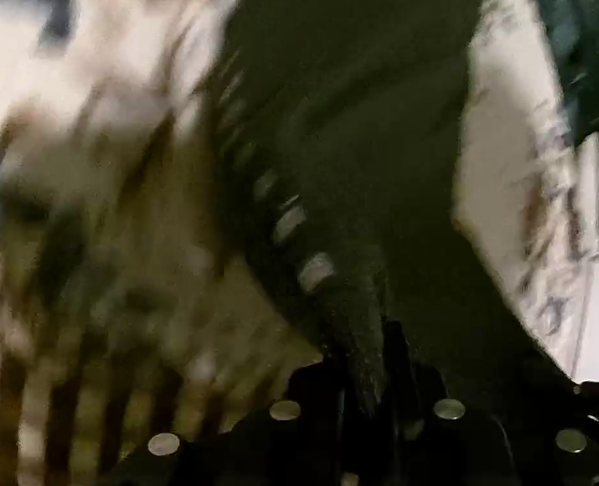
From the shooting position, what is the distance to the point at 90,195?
0.16m

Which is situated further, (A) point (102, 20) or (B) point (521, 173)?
(B) point (521, 173)

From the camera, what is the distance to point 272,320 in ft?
0.72

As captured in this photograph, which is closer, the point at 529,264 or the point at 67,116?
the point at 67,116

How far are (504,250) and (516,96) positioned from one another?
0.22 metres

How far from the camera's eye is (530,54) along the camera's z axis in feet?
1.62

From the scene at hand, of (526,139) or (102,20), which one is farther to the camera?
(526,139)

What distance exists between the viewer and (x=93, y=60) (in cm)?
15.4

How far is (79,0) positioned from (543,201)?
602 mm

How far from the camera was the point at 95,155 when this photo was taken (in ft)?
0.53

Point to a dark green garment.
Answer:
(358, 100)

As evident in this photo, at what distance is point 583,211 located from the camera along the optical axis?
611 mm

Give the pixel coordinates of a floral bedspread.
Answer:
(35, 48)

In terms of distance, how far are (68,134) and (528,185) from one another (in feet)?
1.73

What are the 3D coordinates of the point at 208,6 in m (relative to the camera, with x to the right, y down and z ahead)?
(-0.056, -0.130, 0.189)

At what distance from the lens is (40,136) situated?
0.14m

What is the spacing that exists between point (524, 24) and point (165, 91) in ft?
1.91

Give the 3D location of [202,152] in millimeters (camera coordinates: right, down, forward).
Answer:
(-50, -46, 196)

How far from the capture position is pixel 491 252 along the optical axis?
0.41m
